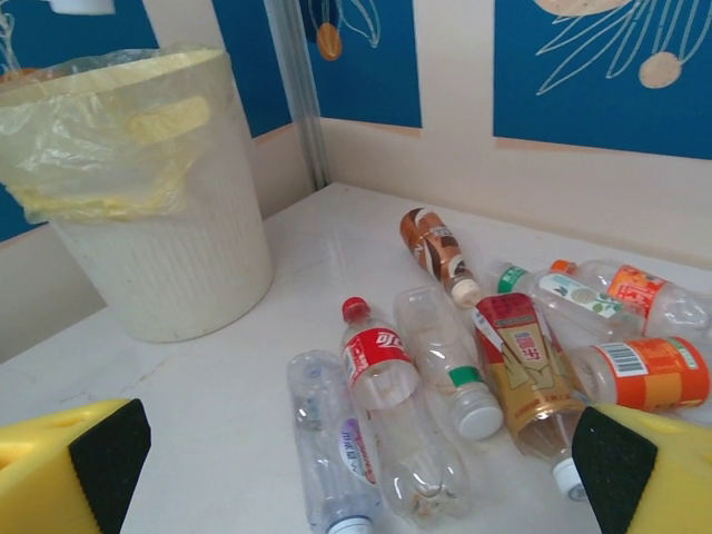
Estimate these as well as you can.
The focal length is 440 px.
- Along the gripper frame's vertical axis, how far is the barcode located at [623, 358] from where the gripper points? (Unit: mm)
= down by 144
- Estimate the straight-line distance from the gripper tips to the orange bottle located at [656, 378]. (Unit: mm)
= 332
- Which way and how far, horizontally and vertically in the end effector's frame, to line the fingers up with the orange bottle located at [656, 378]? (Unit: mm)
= right by 227, down by 152
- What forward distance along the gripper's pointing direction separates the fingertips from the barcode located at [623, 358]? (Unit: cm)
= 20.4
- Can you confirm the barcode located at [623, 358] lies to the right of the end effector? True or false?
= true
